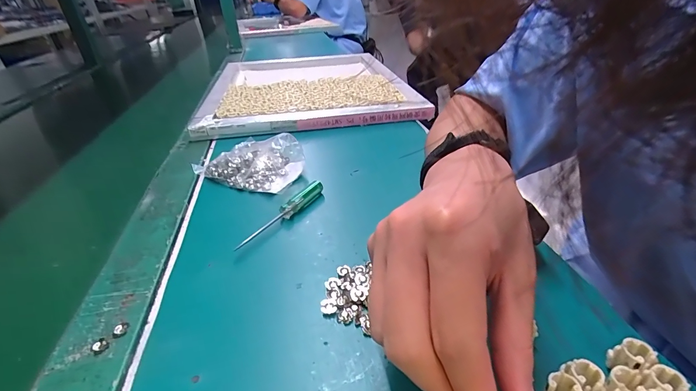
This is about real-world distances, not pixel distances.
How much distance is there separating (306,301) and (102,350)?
12.9 centimetres

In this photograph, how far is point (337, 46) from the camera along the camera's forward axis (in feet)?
5.234

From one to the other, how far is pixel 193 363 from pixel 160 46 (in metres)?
2.369

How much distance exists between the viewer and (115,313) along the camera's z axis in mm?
241

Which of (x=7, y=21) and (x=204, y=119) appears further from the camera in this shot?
(x=7, y=21)

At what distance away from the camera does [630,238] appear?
283mm

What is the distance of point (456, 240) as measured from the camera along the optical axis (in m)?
0.142

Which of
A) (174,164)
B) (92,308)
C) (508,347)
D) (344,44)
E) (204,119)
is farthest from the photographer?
(344,44)

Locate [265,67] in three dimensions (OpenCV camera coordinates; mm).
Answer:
(-200, -311, 842)

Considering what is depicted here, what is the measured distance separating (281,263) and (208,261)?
0.199ft

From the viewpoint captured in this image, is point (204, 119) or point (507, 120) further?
point (204, 119)

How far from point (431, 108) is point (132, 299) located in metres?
0.447

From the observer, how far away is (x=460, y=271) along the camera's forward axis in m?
0.139

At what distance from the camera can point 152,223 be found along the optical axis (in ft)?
1.087

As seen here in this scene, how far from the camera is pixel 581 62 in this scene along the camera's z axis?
0.929 feet

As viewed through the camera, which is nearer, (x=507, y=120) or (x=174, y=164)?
(x=507, y=120)

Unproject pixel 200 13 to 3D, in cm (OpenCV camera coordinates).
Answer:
(-87.8, -108.7, 205.9)

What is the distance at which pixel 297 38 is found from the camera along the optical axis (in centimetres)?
133.6

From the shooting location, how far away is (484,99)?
35.5 centimetres

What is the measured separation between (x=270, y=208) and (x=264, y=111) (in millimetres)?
230

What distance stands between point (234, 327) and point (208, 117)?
375mm

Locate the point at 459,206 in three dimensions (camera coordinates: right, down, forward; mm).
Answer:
(48, 5, 150)

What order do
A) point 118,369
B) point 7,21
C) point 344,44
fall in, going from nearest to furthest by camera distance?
point 118,369
point 344,44
point 7,21
